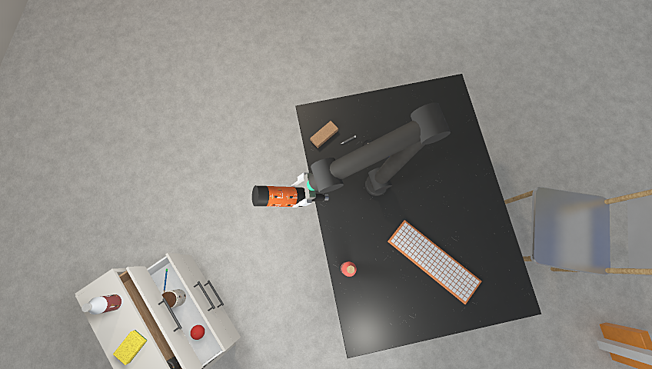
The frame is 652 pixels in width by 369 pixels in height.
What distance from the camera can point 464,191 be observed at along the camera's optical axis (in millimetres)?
1646

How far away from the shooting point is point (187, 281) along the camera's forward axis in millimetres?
1671

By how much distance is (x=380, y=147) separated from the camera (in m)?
0.99

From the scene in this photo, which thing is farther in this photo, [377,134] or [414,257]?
[377,134]

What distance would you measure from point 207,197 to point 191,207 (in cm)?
13.3

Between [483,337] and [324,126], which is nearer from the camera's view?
[324,126]

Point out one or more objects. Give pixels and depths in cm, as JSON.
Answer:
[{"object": "box", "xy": [324, 134], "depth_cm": 167.5}, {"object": "keyboard", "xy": [434, 261], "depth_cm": 155.5}, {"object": "bottle", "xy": [281, 196], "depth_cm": 125.0}]

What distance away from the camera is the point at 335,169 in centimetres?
104.9

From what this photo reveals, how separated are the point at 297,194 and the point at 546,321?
6.509 ft

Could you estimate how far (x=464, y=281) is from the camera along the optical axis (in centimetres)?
153.6

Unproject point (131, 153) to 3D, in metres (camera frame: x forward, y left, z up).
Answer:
(2.471, 1.408, 0.225)

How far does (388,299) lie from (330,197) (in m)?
0.53

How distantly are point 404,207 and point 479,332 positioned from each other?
1189mm

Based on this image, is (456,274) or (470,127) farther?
(470,127)

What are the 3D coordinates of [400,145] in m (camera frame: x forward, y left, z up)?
(0.978, -0.212, 0.111)

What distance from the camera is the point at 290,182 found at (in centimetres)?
242.2

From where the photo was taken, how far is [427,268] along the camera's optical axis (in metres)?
1.55

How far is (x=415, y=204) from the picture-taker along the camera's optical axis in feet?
5.35
